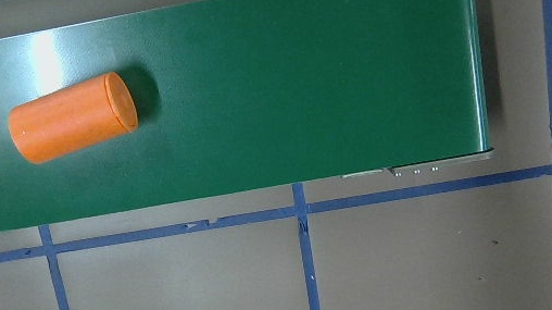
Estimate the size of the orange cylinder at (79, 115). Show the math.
Real span ≈ 9.0 cm
Edge pixels: (13, 139), (131, 98)
Span in the image = √((131 − 13)² + (139 − 98)²) = 125 px
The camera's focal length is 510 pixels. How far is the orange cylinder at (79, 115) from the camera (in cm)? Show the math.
Distance = focal length × real span ÷ span in the image = 510 × 9.0 ÷ 125 = 36.7 cm
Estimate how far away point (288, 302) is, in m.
0.49
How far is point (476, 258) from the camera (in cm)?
47.7
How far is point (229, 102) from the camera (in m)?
0.39
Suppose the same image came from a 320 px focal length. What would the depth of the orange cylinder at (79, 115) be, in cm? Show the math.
Distance = focal length × real span ÷ span in the image = 320 × 9.0 ÷ 125 = 23.0 cm
